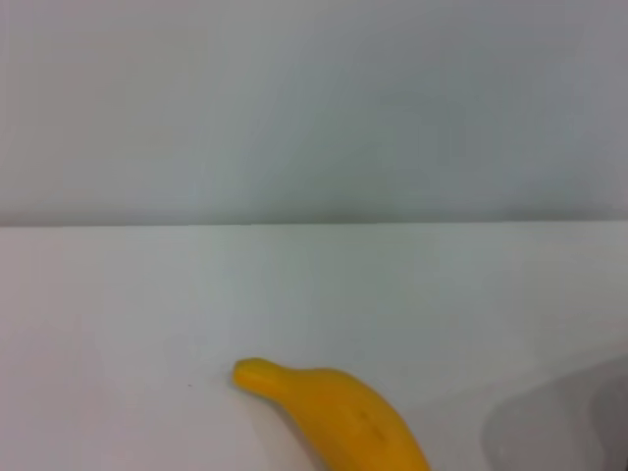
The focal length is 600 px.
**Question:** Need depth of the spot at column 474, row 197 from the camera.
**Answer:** Roughly 0.473m

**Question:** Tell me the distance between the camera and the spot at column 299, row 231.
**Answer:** Roughly 0.410m

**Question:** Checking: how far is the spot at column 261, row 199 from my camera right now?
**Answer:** Roughly 0.411m

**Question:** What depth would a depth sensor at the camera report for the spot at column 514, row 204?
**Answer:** Roughly 0.493m

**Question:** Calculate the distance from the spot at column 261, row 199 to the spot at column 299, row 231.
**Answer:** Roughly 0.034m

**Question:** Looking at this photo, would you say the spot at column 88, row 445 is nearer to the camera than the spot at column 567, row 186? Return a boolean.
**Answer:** True

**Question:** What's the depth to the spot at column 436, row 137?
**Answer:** Roughly 0.419m

